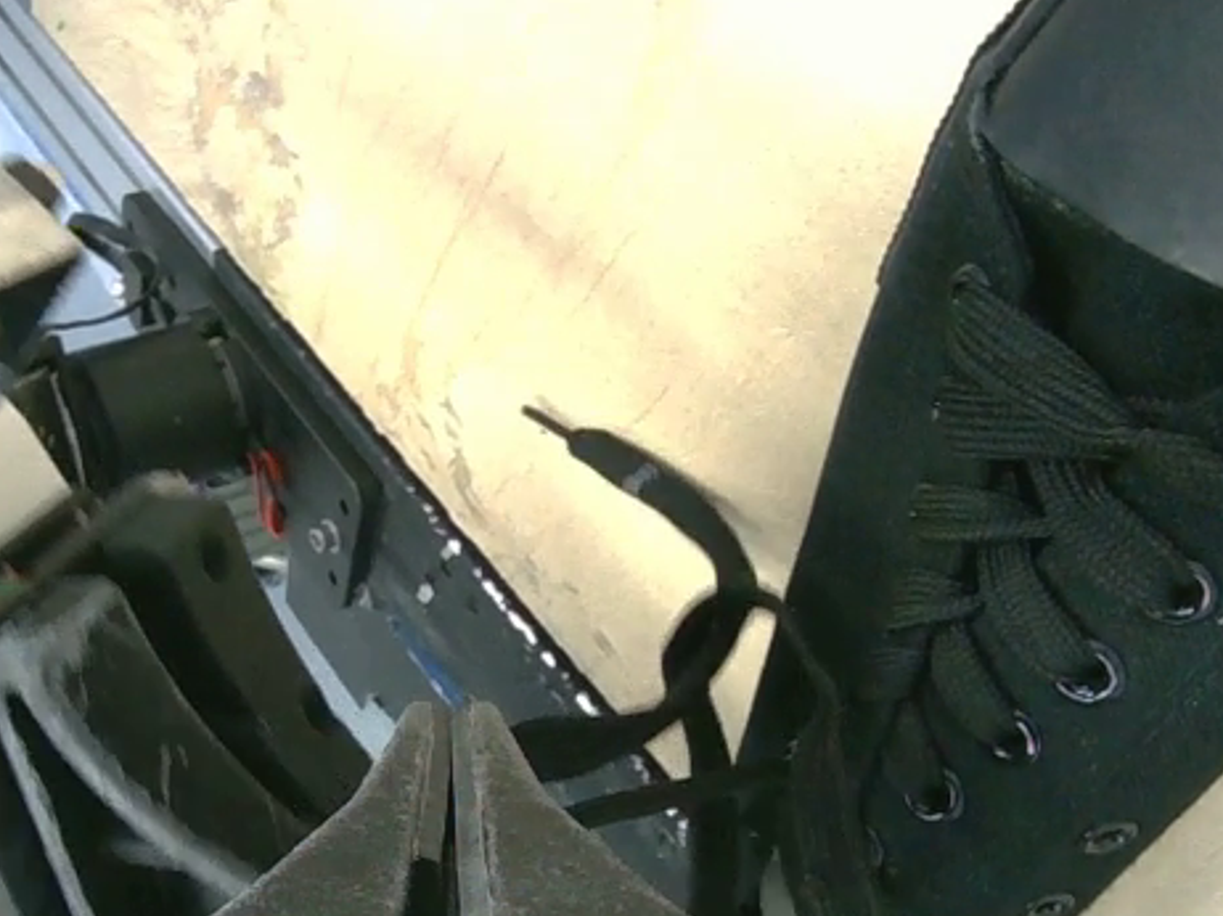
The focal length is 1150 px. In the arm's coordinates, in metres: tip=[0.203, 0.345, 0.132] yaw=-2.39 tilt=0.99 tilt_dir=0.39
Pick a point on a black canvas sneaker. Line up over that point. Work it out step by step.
Black canvas sneaker: pixel (1203, 414)
Going straight down, the gripper lands at: (866, 536)
Error right in the image ≈ 0.045 m
Error up in the image ≈ 0.041 m
Image right, in the arm's axes = (cos(yaw), sin(yaw)) = (cos(-2.39), sin(-2.39)) = (-0.731, -0.683)
Image up, in the arm's axes = (-sin(yaw), cos(yaw)) = (0.683, -0.731)
Move = error right * image right + error up * image up = 0.045 * (-0.731, -0.683) + 0.041 * (0.683, -0.731) = (-0.005, -0.061) m
Target = tip + move = (0.203, 0.345) + (-0.005, -0.061) = (0.198, 0.284) m
Length of the move = sqrt((-0.005)^2 + (-0.061)^2) = 0.061 m
Already lined up (within 0.02 m)? 0.061 >= 0.02, so no
